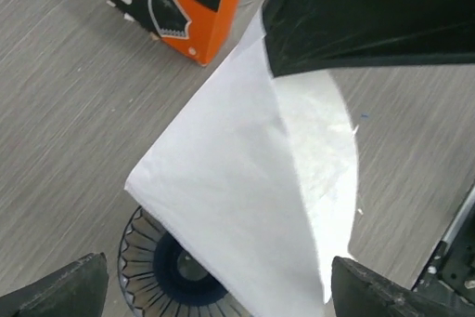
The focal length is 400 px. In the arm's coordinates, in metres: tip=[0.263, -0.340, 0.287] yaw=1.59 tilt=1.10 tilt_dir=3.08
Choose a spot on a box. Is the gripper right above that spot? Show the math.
Box: pixel (187, 16)
Spot straight below the gripper: (190, 281)
Gap right in the image ~ -0.003 m
Gap up in the image ~ 0.257 m
Image right, in the arm's axes = (cos(yaw), sin(yaw)) = (cos(1.59), sin(1.59)) = (-0.019, 1.000)
Image up, in the arm's axes = (-sin(yaw), cos(yaw)) = (-1.000, -0.019)
Move = gap right * image right + gap up * image up = -0.003 * (-0.019, 1.000) + 0.257 * (-1.000, -0.019) = (-0.257, -0.008) m
Target = tip + move = (0.263, -0.340) + (-0.257, -0.008) = (0.006, -0.348) m
Distance to move = sqrt((-0.257)**2 + (-0.008)**2) = 0.257 m
Lined up (within 0.02 m)? 0.257 >= 0.02, so no
